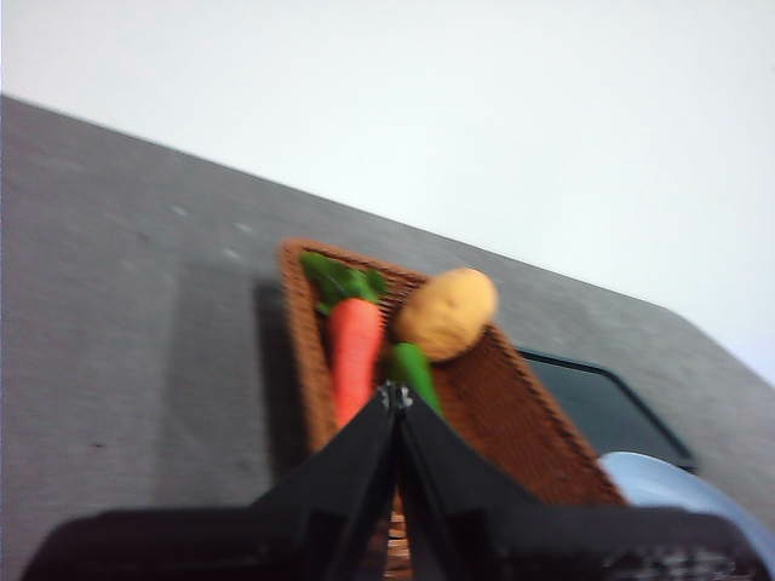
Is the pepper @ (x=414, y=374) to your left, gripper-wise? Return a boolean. false
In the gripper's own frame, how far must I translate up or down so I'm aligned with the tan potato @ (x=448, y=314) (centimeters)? Shift 9.8 centimeters down.
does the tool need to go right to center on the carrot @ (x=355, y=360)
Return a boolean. false
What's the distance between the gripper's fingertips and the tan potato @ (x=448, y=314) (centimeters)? Around 30.6 centimeters to the tan potato @ (x=448, y=314).
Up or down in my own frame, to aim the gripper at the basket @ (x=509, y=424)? In the gripper's frame, the vertical direction toward the basket @ (x=509, y=424) is down.
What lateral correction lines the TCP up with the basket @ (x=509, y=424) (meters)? 0.081 meters right, more or less.
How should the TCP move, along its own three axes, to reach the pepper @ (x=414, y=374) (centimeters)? In the end effector's own frame, reaching the pepper @ (x=414, y=374) takes a move of 1.3 centimeters right, 11.6 centimeters down and 22.1 centimeters forward.
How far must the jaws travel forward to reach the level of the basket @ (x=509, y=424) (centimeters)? Approx. 22.4 centimeters.
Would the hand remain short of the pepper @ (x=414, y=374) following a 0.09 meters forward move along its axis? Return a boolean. true
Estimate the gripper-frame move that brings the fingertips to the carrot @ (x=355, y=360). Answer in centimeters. Go 2.7 centimeters left, 9.8 centimeters down and 20.9 centimeters forward.
